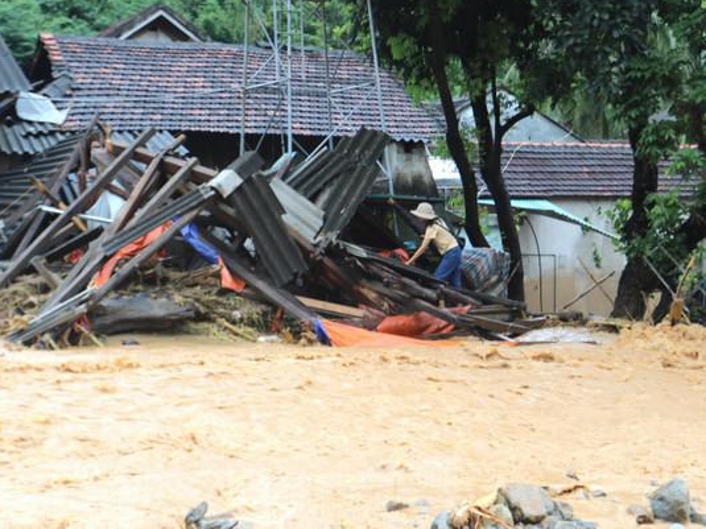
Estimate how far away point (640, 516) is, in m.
5.566
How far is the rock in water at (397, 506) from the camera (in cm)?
567.2
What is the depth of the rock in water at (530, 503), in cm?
541.4
